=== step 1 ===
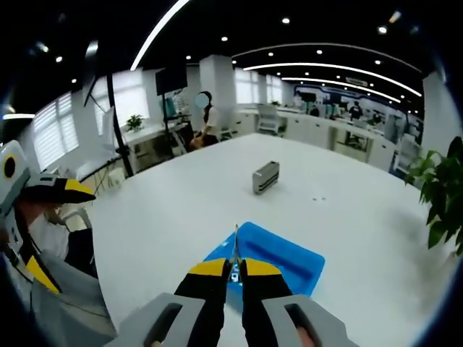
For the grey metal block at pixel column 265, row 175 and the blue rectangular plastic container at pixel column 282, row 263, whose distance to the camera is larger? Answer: The grey metal block
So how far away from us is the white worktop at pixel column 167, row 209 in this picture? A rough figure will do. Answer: 416 mm
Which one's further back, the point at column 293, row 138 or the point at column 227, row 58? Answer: The point at column 227, row 58
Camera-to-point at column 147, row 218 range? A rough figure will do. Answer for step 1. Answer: 386 mm
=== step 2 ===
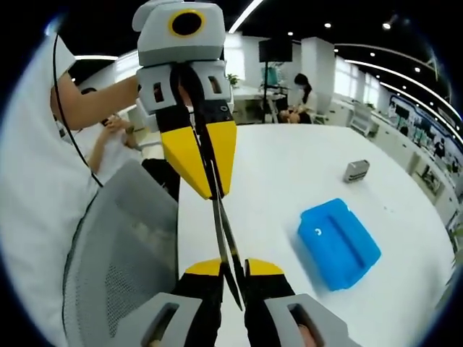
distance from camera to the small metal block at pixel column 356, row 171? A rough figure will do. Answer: 365 mm
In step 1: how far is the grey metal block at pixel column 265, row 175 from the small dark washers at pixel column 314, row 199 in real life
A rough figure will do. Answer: 171 mm
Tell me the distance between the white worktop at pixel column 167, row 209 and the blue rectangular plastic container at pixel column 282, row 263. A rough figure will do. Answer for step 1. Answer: 340 mm
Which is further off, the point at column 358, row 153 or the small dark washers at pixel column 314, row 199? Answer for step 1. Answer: The point at column 358, row 153
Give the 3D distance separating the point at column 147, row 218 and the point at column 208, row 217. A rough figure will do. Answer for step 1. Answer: 184 mm
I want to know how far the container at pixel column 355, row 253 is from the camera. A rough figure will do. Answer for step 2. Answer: 224 mm
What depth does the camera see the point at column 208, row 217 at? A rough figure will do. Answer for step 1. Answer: 386 mm
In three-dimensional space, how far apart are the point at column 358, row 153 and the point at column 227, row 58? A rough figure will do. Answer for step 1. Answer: 4392 mm
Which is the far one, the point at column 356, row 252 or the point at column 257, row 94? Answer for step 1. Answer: The point at column 257, row 94
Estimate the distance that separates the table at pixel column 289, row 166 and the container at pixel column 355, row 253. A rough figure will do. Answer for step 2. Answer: 328 mm
